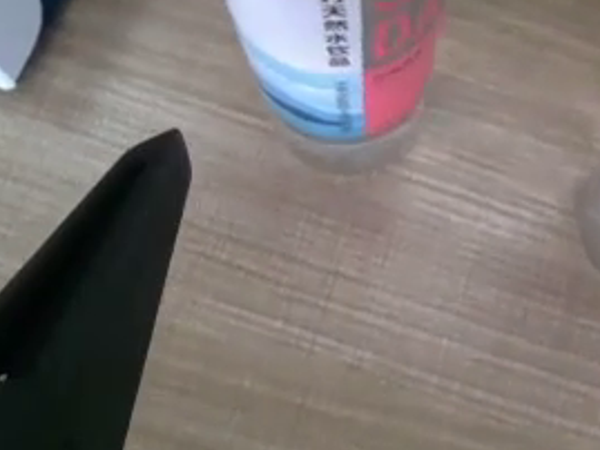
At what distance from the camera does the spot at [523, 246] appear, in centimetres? about 26.4 cm
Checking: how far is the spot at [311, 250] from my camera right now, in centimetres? about 26.9 cm
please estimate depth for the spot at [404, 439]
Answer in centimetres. about 25.3 cm
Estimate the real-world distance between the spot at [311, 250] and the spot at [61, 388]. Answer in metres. about 0.190 m
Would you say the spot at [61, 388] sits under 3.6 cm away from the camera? no
